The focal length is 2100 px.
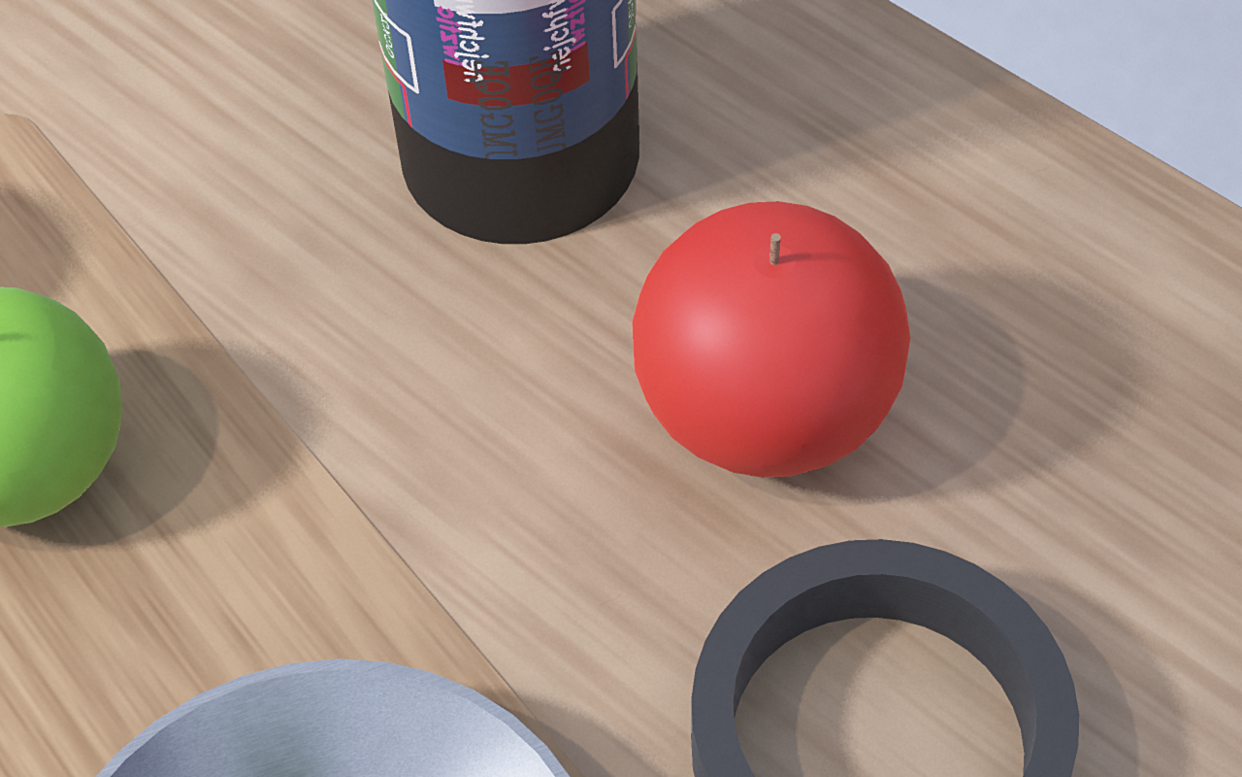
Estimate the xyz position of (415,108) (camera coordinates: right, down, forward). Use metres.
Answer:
(-0.060, -0.081, 0.608)

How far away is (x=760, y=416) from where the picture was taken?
0.547 metres

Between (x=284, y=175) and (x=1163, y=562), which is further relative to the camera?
(x=284, y=175)

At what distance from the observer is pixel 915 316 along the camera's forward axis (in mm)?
625

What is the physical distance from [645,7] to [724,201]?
87mm

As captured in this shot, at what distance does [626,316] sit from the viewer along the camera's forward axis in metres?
0.628

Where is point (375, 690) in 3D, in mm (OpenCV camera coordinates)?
(-63, 77, 536)

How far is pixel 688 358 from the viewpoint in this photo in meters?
0.549

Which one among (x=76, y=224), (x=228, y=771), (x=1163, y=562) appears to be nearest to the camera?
(x=228, y=771)

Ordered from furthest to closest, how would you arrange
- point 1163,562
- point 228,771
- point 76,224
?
point 76,224, point 1163,562, point 228,771

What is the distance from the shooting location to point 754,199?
0.652 meters

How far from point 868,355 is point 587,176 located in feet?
0.402

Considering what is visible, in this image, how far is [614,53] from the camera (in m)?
0.600

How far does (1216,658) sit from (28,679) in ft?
1.044

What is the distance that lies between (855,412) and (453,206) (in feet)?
0.502

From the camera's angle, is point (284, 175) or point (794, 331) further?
point (284, 175)

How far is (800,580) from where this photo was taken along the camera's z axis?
0.548 metres

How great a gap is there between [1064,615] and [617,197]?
0.190 meters

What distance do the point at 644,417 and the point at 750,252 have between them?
0.076 meters

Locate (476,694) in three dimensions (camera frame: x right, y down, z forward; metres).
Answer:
(-0.037, 0.078, 0.531)

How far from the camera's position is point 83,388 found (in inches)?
22.07

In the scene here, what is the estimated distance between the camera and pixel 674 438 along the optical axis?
575mm

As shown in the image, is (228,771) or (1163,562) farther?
(1163,562)
